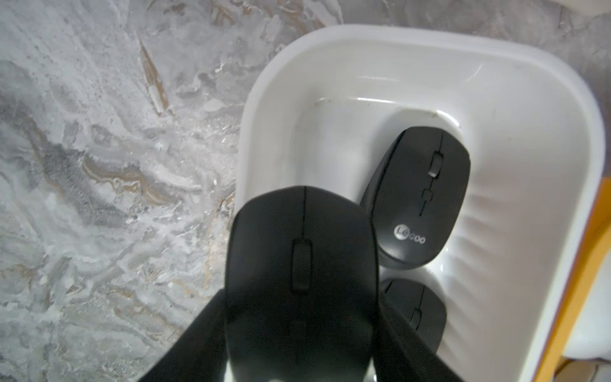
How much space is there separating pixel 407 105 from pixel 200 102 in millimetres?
155

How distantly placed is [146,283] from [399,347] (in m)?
0.217

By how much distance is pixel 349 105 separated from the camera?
156mm

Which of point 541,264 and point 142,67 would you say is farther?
point 142,67

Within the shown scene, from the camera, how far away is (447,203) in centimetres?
13.6

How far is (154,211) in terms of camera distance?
182 millimetres

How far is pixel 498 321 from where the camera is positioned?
0.432 ft

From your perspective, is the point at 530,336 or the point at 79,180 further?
the point at 79,180

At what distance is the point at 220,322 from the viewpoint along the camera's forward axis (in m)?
0.077

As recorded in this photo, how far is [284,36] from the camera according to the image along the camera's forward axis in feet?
0.498

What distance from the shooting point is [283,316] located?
2.80 inches

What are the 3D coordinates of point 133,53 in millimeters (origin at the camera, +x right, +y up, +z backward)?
(-127, 91, -161)

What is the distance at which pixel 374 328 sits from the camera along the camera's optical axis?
0.075 metres

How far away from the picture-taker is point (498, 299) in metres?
0.134

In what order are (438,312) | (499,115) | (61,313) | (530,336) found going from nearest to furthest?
(530,336) → (499,115) → (438,312) → (61,313)

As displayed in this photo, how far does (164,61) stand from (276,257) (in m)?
0.168

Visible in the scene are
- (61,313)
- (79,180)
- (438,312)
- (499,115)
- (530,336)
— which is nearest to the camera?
(530,336)

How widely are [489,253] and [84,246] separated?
12.85 inches

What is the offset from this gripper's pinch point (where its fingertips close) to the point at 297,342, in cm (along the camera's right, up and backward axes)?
(-0.2, 0.1, 2.5)

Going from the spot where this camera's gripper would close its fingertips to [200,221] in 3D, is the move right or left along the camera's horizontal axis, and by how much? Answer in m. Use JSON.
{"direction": "left", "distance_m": 0.086}

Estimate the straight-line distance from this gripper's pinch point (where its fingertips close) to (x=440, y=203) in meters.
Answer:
0.104

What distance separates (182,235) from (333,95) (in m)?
0.164

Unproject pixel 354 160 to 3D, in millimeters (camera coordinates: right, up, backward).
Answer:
(40, 16, -164)

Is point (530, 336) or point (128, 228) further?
point (128, 228)

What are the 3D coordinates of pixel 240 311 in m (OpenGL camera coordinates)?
(-0.021, -0.041, -0.072)

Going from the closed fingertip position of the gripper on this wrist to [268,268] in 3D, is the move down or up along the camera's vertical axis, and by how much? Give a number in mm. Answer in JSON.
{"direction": "up", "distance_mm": 23}

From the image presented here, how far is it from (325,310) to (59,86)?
0.250 metres
